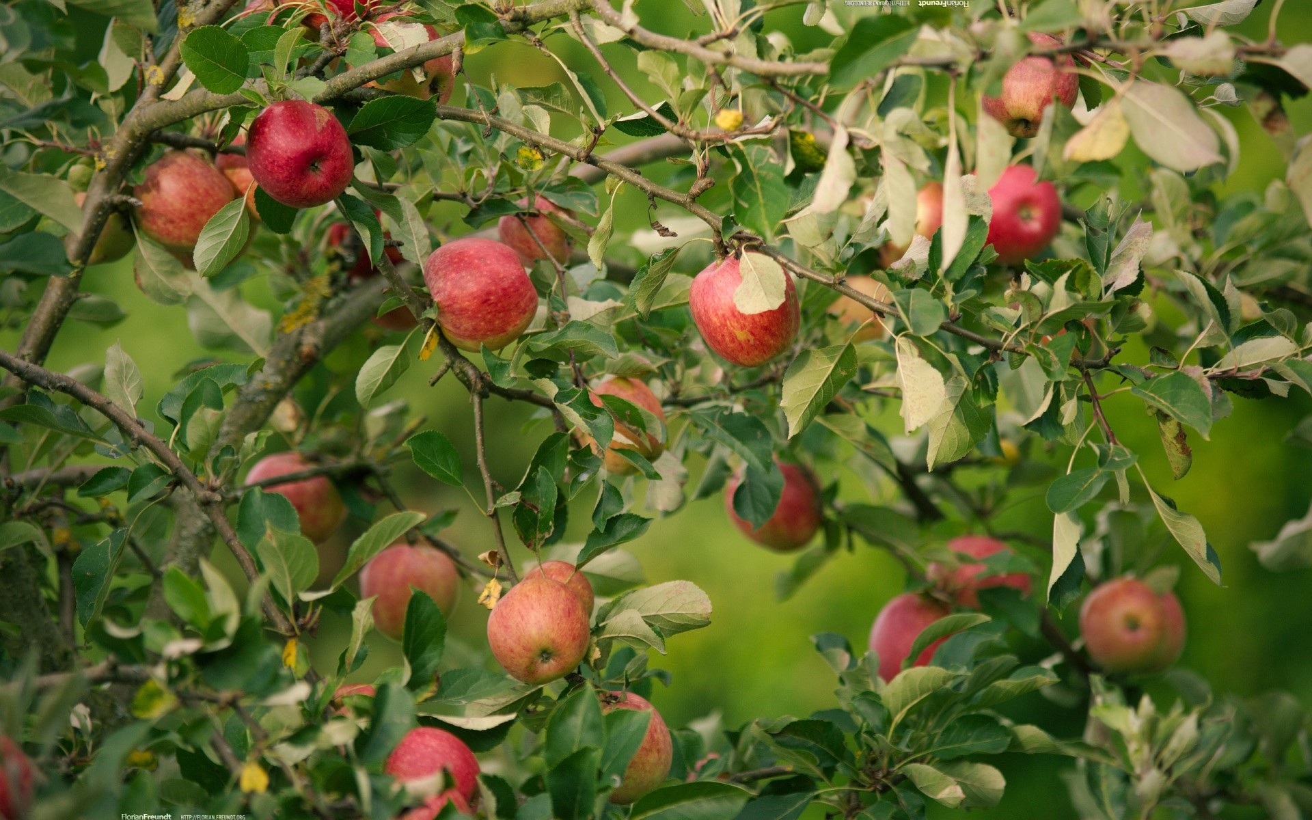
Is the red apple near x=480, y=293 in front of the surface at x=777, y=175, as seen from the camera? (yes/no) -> no
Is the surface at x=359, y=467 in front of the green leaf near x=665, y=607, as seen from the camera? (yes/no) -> no
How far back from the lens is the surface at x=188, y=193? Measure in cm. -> 102.2 centimetres
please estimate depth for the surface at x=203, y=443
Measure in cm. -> 89.8 centimetres
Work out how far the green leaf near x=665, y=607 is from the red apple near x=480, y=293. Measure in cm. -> 23.2 centimetres
